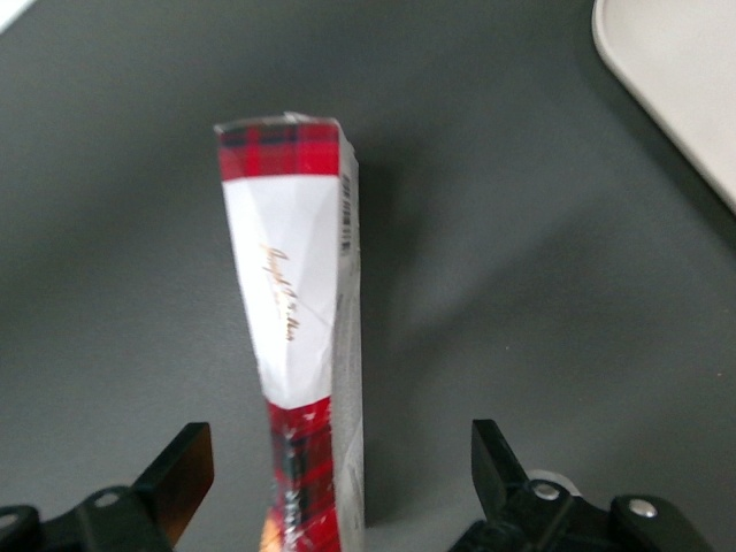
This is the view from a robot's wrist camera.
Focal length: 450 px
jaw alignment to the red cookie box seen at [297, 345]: Left 1.2cm / up 3.5cm.
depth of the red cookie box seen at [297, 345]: 14.2cm.
